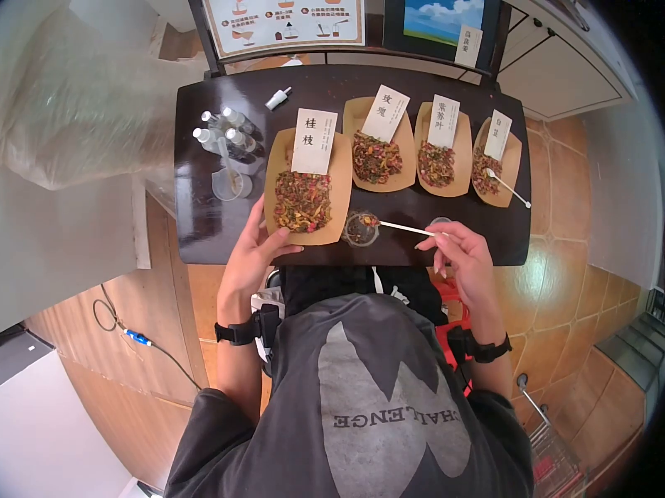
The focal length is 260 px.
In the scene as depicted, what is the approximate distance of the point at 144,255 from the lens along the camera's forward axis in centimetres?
103.7

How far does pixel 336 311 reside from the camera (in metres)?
0.391

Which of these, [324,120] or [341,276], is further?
[341,276]

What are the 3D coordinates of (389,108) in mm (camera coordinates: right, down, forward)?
(107, -243, 388)

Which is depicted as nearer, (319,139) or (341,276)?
(319,139)

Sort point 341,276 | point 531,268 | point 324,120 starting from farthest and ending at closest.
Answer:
point 531,268, point 341,276, point 324,120

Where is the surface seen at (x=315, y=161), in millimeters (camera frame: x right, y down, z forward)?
(-23, -129, 361)

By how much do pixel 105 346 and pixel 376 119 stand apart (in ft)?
6.653

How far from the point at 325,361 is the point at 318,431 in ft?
0.342

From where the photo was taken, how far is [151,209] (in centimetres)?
98.6

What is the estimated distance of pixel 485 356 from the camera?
0.301m

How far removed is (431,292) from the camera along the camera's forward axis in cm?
52.8

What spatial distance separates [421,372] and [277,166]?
339mm

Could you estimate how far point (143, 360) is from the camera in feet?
3.825

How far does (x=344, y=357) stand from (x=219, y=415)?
18.7 centimetres

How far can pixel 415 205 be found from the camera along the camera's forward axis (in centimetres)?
53.2

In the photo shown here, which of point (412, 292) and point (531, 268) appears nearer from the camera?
point (412, 292)

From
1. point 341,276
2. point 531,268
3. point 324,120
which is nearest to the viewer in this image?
point 324,120

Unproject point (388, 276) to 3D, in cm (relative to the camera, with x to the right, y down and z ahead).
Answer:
(11.2, 5.4, 49.9)

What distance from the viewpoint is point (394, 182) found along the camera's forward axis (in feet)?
1.396

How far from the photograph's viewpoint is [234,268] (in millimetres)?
319

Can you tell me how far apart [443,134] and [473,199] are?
13.5 cm

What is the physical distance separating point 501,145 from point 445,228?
0.285 metres
